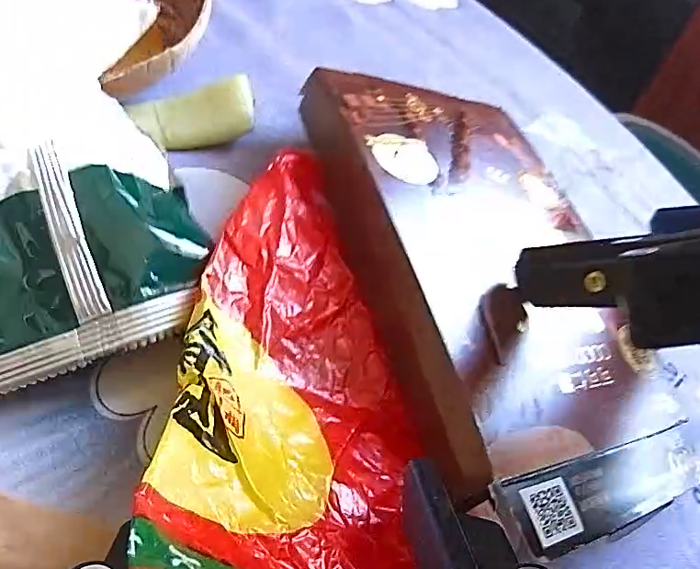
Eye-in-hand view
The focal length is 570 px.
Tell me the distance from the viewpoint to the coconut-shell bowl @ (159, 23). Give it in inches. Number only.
8.7
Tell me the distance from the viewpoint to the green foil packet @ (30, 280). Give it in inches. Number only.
5.5
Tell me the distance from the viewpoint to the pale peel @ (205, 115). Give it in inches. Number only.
8.7
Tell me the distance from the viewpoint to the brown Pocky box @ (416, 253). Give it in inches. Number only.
6.5
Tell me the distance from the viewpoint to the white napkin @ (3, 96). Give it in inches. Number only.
5.9
